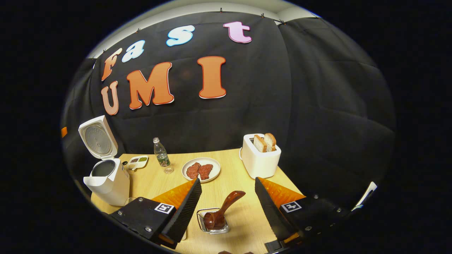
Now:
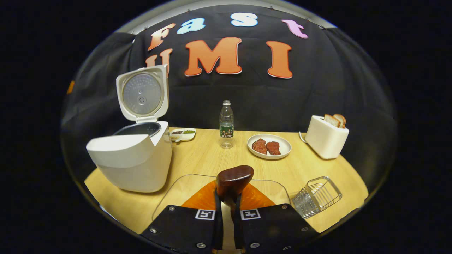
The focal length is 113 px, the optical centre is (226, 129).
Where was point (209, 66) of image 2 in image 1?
[147, 98]
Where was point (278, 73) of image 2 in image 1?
[209, 94]
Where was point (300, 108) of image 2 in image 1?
[239, 124]
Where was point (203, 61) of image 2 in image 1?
[141, 94]
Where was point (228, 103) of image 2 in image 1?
[157, 140]
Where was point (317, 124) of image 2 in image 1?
[246, 146]
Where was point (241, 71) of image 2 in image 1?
[174, 99]
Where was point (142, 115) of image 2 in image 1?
[103, 154]
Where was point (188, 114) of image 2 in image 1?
[141, 141]
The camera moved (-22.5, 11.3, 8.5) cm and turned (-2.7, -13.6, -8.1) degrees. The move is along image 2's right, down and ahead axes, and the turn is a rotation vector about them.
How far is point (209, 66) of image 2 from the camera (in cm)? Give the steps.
In image 1: (147, 98)
Lens distortion: too large to triangulate
Depth ≈ 58.6 cm
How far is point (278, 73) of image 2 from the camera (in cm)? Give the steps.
In image 1: (209, 94)
Lens distortion: too large to triangulate
Depth ≈ 54.9 cm
